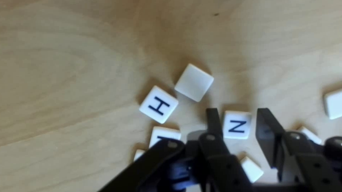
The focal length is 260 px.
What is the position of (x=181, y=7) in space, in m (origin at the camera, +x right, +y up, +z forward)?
(0.006, 0.051, 0.149)

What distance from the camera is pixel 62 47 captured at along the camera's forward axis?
0.156 metres

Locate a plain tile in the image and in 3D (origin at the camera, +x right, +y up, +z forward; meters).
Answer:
(194, 82), at (0.015, 0.008, 0.160)

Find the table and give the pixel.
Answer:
(51, 70)

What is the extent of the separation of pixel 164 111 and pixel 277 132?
0.069 m

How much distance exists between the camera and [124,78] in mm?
163

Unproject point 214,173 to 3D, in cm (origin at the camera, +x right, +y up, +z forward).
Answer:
(1.6, -2.8, 9.3)

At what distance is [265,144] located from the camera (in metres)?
0.148

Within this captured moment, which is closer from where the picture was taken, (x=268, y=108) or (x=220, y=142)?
(x=220, y=142)

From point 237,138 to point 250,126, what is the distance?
1.4 centimetres

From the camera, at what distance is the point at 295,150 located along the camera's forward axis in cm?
11.1

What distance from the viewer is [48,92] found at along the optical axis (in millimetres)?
166

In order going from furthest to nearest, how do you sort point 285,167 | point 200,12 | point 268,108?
point 268,108
point 200,12
point 285,167

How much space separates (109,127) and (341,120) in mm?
160

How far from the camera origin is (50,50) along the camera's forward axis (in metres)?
0.157

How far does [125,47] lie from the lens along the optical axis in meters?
0.157

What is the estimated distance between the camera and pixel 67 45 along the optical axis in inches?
6.14

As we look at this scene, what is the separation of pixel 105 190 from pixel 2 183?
0.436ft

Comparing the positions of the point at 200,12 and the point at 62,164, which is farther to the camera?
the point at 62,164
